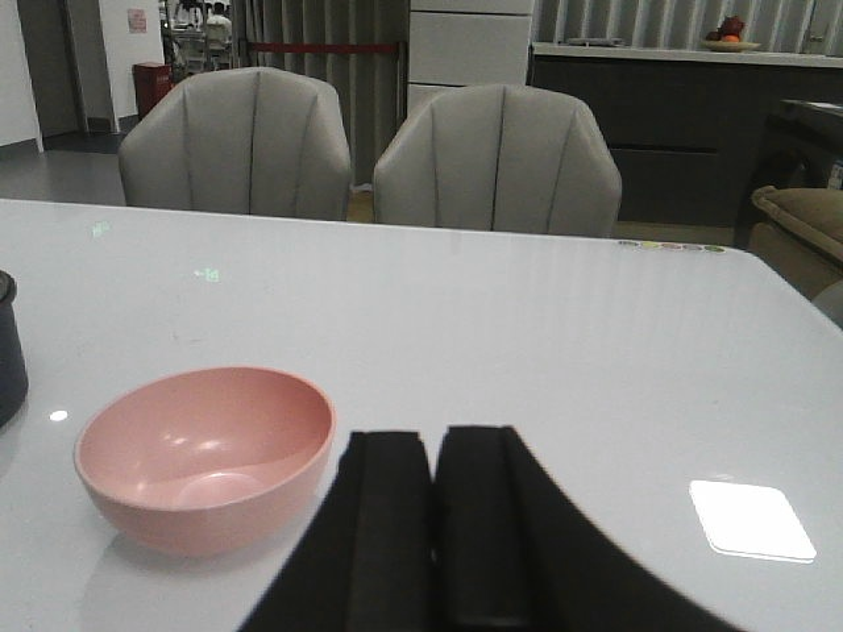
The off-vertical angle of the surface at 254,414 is 33°.
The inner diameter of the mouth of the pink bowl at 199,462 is 129 mm.
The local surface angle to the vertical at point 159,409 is 45°.
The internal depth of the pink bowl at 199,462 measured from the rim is 46 mm.
